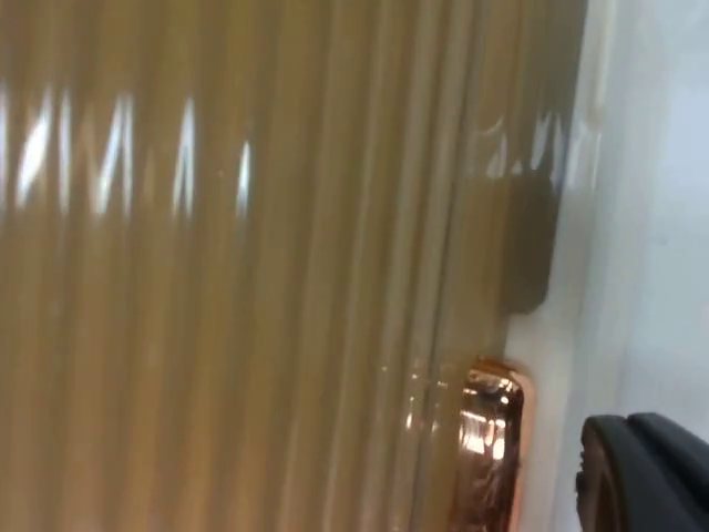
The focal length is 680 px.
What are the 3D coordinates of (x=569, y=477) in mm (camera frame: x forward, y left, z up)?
(278, -86, -81)

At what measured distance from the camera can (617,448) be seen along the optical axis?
10.3 cm

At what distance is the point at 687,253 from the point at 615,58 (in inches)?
3.12

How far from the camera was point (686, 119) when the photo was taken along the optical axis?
249 millimetres

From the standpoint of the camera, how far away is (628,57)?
10.24 inches

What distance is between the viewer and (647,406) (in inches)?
10.27

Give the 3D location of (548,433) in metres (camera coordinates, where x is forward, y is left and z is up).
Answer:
(0.283, -0.079, -0.064)

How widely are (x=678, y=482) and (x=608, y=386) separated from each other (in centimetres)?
18.4

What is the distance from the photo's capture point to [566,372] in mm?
278

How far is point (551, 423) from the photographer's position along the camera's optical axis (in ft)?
0.927

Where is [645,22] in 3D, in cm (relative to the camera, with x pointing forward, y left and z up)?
(25.7, -10.7, 9.6)

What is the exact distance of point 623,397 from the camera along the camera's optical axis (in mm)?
266

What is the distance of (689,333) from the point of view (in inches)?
9.82

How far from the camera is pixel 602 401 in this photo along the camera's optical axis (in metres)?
0.271

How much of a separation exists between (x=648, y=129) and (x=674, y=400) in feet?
0.333
